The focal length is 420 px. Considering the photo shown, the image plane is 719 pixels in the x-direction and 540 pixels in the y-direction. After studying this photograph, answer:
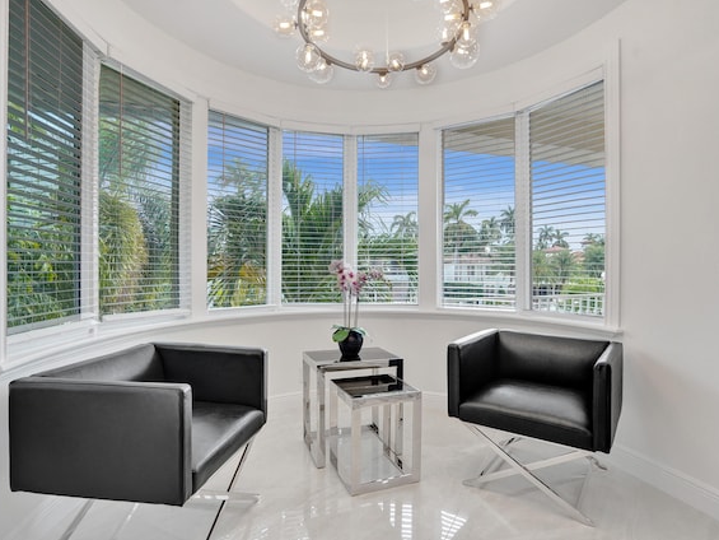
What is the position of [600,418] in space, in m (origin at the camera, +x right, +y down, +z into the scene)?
(1.06, 0.65, 1.82)

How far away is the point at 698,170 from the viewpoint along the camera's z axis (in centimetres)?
201

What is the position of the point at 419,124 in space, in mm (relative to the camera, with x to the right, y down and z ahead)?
(511, -1239, 3567)

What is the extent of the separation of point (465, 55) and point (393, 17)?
1.21m

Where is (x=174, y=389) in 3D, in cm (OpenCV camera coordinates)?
(-66, 43, 152)

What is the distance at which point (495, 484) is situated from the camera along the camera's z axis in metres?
2.22

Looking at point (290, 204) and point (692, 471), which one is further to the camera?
point (290, 204)

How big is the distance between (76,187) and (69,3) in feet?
2.84

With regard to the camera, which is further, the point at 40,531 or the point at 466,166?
the point at 466,166

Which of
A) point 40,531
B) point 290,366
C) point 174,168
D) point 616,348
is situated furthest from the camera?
point 290,366

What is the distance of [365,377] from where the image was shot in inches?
100

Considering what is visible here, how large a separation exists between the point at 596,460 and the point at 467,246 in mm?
1726

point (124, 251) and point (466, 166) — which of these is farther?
point (466, 166)

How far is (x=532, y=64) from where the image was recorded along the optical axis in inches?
117

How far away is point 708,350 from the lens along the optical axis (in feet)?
6.50

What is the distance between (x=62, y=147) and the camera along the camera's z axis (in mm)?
2050

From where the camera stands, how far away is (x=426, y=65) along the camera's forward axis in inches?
91.8

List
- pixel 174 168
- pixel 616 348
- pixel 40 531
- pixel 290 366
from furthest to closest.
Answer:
pixel 290 366 → pixel 174 168 → pixel 616 348 → pixel 40 531

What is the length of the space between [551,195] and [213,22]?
250 cm

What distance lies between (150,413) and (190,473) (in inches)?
10.1

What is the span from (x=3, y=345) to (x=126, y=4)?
1986 millimetres

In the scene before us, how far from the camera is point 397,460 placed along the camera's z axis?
2.46 metres

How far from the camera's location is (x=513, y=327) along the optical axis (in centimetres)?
307
